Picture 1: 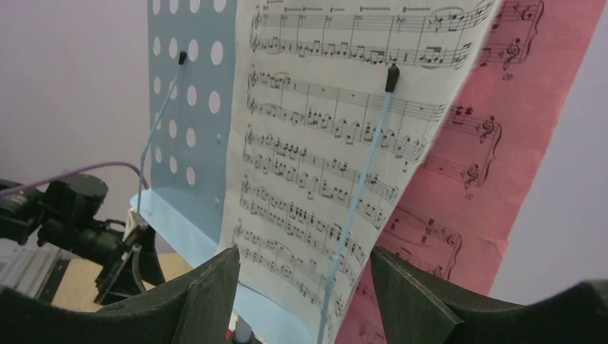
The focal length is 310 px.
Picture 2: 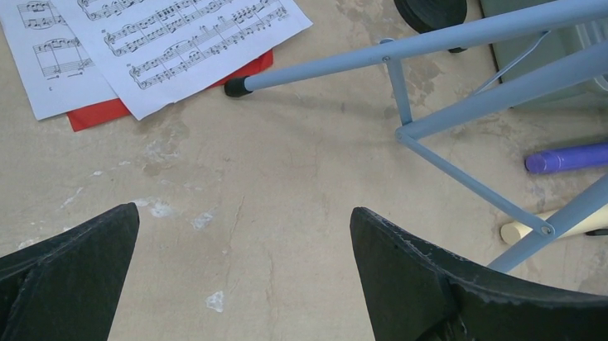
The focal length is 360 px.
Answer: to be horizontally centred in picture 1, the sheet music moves left.
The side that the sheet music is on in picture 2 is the left.
